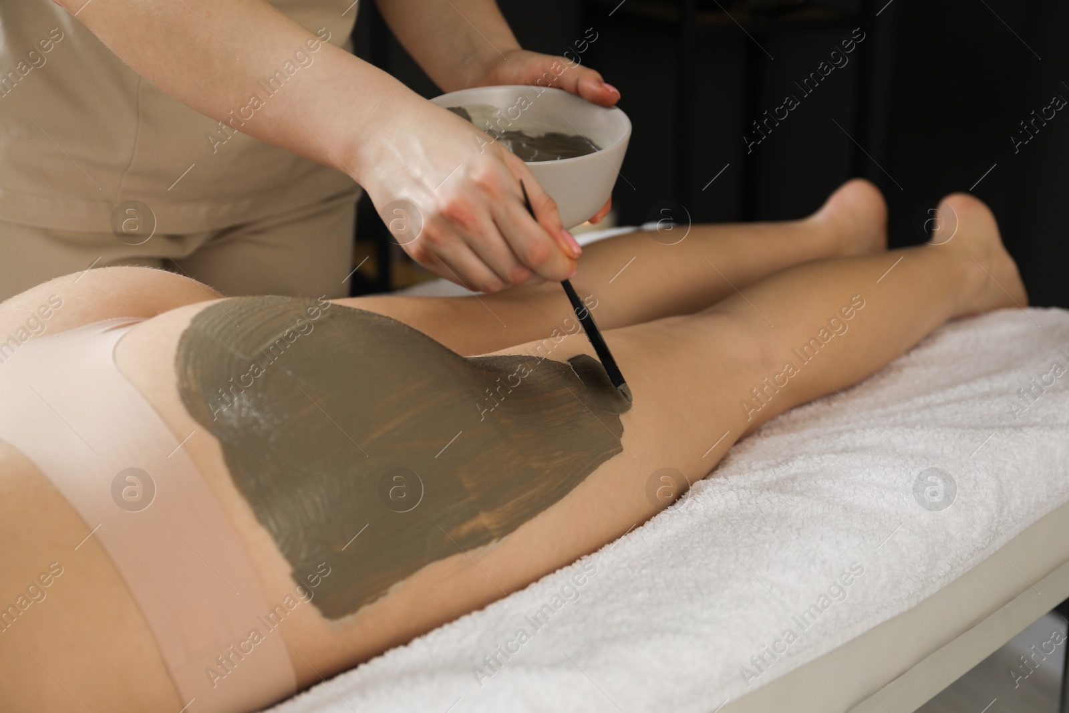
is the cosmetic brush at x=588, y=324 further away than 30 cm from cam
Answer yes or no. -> yes
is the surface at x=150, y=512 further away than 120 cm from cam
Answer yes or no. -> no
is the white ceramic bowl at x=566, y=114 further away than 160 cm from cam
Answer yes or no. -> no
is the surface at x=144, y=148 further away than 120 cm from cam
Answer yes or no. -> no
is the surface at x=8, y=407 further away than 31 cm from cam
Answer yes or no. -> yes
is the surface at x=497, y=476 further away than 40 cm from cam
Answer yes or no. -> yes
